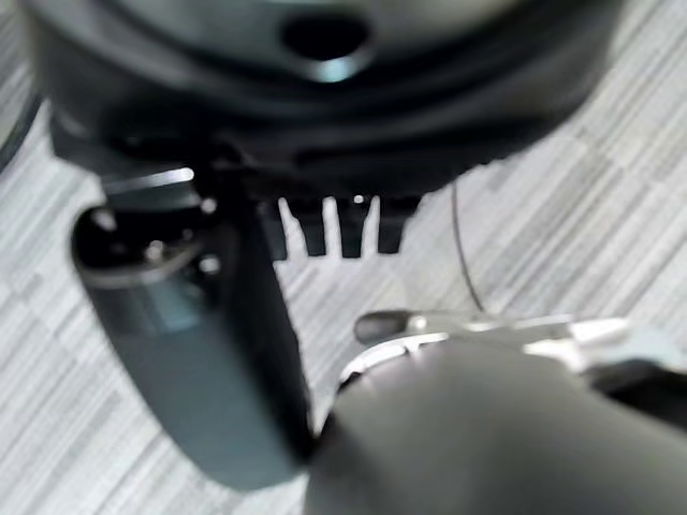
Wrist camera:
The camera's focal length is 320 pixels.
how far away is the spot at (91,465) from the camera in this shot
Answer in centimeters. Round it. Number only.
65

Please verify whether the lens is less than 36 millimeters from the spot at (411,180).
No.

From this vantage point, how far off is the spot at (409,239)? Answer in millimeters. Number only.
620

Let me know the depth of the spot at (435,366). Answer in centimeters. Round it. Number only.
11

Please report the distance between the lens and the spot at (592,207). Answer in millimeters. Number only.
605

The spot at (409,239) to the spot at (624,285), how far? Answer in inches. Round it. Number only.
16

